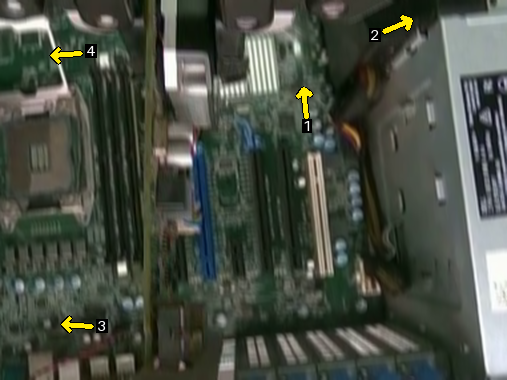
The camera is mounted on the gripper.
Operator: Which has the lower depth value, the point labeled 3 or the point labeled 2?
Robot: the point labeled 2
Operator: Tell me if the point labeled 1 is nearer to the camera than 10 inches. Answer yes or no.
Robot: no
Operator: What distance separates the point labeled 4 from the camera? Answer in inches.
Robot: 15.2 inches
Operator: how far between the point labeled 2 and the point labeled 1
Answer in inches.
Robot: 5.4 inches
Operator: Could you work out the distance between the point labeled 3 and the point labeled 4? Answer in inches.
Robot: 7.9 inches
